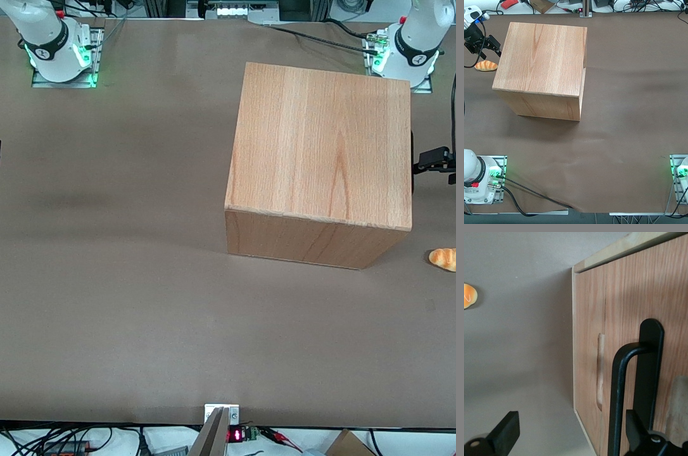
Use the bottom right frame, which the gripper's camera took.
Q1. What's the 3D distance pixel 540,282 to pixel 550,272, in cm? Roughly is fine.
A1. 3 centimeters

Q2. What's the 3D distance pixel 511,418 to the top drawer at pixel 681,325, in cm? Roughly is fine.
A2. 14 centimeters

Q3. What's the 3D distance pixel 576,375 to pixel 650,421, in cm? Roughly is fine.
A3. 26 centimeters

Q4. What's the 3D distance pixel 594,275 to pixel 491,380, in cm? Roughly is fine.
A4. 29 centimeters

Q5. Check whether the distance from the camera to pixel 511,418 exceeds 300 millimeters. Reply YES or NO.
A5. NO

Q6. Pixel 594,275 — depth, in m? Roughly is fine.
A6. 0.26 meters

